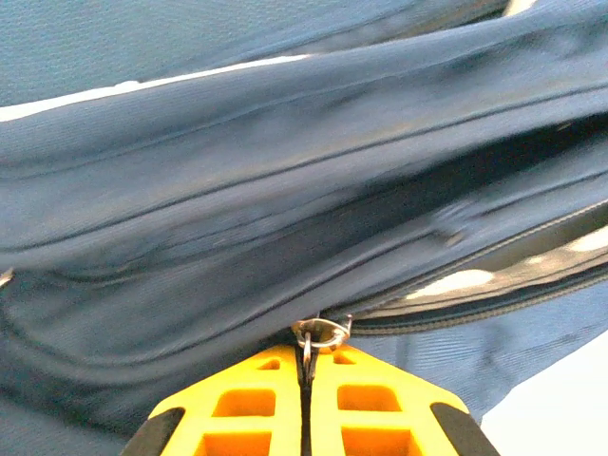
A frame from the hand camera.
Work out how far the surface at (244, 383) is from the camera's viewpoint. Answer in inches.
Roughly 2.8 inches

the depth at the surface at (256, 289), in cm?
Roughly 9.5 centimeters

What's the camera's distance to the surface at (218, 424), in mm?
Roughly 59 millimeters

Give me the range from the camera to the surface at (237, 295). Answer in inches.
Roughly 3.7 inches

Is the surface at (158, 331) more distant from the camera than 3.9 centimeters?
Yes

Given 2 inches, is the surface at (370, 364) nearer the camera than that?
No

